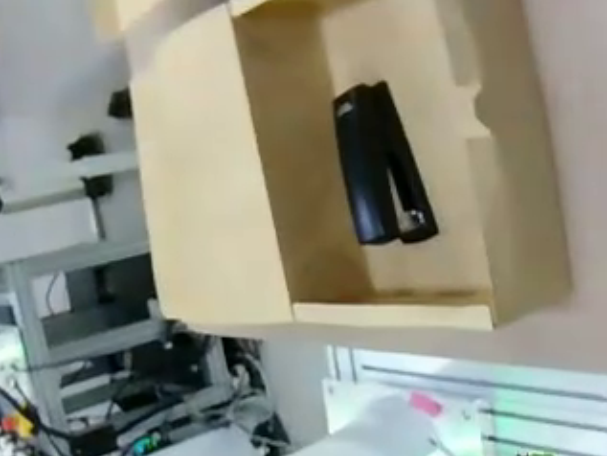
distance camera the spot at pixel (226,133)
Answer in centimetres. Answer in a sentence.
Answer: The camera sees the spot at pixel (226,133) at a depth of 52.7 cm.
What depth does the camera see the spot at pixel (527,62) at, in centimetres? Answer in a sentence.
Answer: The spot at pixel (527,62) is at a depth of 40.4 cm.
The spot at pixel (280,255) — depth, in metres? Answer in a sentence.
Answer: Along the camera's viewing axis, the spot at pixel (280,255) is 0.506 m out.
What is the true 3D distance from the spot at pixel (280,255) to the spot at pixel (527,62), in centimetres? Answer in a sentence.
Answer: The distance separating the spot at pixel (280,255) and the spot at pixel (527,62) is roughly 22.1 cm.
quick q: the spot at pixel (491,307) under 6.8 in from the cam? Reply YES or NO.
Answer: NO
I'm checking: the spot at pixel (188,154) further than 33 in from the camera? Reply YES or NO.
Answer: NO
